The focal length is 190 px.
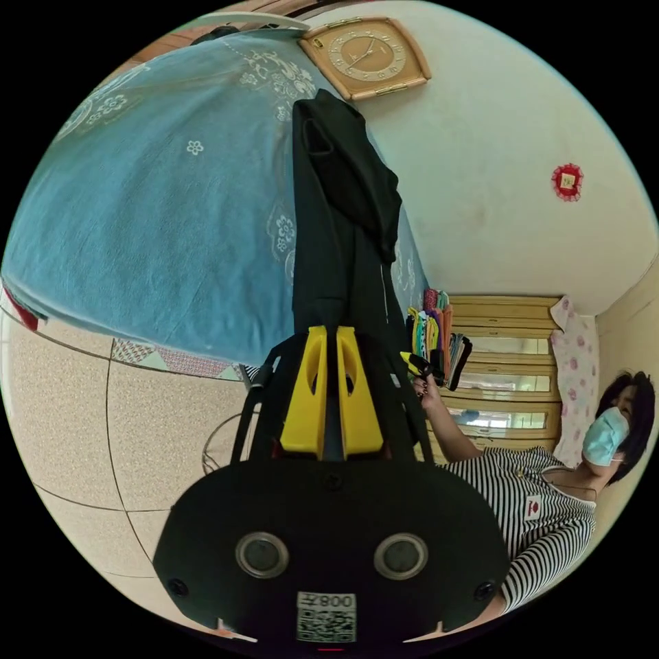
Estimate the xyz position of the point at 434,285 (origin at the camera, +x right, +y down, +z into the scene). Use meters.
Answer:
(1.119, -0.538, 1.870)

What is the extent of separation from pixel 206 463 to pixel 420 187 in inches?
69.25

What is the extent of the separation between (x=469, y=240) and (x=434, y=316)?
0.766m

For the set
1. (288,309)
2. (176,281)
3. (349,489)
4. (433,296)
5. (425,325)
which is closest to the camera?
(349,489)

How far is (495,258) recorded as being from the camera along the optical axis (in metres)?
1.157

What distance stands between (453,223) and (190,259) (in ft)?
4.759

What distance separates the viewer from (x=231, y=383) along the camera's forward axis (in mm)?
768

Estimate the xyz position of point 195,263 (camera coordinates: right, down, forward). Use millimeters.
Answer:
(-139, -74, 158)

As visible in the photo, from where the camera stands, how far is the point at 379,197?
45.3cm

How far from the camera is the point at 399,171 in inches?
30.06

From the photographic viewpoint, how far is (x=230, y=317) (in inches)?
7.93

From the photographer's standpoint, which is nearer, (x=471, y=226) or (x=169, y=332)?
(x=169, y=332)

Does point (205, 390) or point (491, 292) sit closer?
point (205, 390)

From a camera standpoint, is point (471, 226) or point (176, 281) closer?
point (176, 281)

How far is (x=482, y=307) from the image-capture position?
1677 mm

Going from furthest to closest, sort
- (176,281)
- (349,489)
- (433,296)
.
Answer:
1. (433,296)
2. (176,281)
3. (349,489)

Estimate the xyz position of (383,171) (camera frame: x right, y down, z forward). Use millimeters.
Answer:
(167, -528, 473)

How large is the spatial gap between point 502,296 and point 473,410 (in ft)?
4.149

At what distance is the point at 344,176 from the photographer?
1.139 ft

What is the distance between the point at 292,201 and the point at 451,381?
1.350 metres

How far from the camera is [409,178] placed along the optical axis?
0.789 m

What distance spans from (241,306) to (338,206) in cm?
32.4

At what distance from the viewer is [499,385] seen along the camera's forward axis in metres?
1.480
